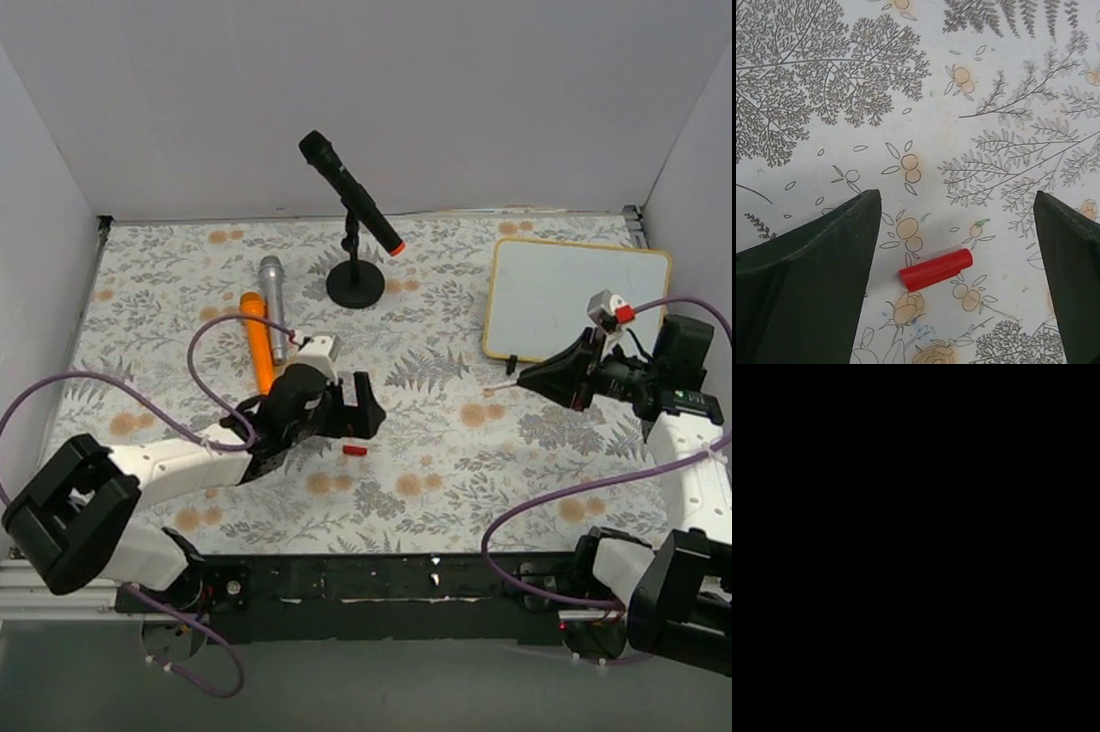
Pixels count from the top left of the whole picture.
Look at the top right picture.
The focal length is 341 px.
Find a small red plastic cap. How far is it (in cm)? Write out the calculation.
Pixel: (934, 270)
Edges: (903, 282), (972, 258)
Size in the image = sqrt((972 - 903)^2 + (282 - 258)^2) = 73 px
True size: about 4.2 cm
Distance from the camera = focal length * true size / size in the image = 341 * 4.2 / 73 = 19.6 cm
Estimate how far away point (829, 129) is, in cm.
17.2
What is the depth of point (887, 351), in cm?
18.2
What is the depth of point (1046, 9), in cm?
23.2
